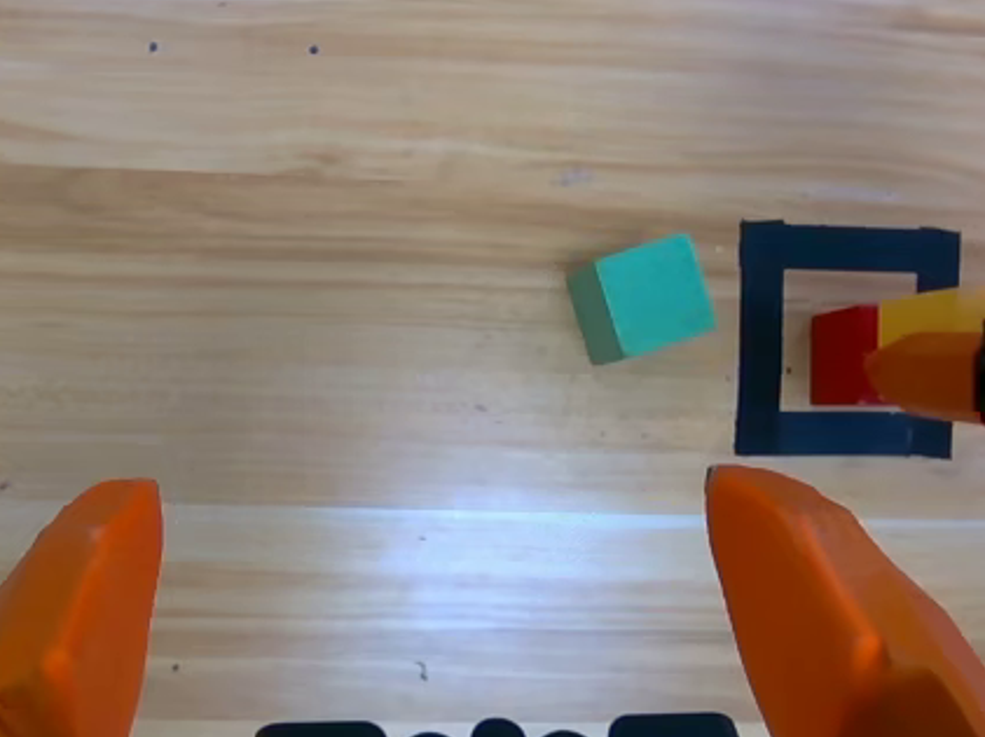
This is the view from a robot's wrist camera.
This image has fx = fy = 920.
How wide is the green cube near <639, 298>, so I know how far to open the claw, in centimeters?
5.0 cm

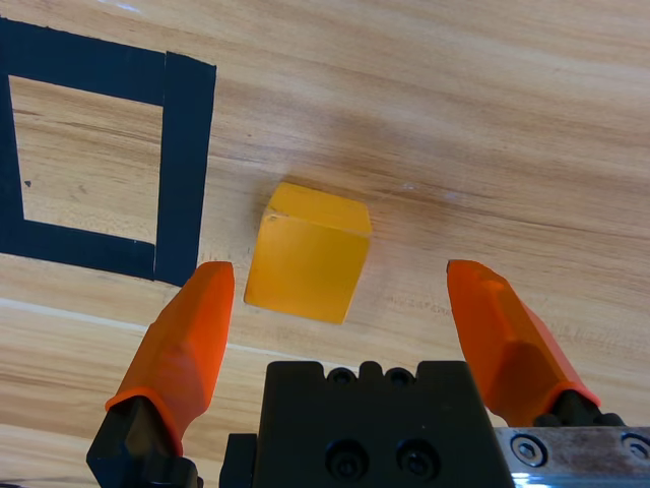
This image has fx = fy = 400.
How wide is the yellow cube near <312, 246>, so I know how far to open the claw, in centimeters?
3.8 cm

